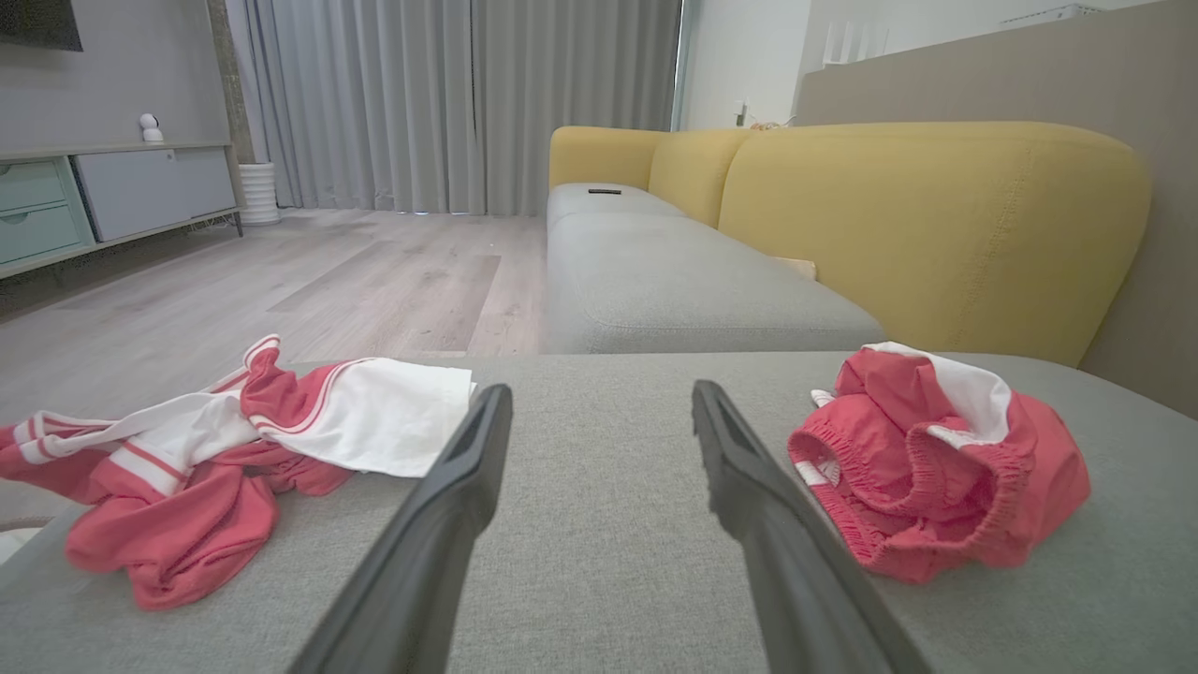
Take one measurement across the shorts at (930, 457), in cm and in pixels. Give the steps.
Actual size ≈ 16.6 cm
Edges: (843, 363), (1025, 560)
Apparent size = √((1025 − 843)² + (560 − 363)²) = 268 px
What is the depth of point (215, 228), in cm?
271.4
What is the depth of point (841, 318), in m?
0.780
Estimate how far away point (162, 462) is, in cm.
25.1
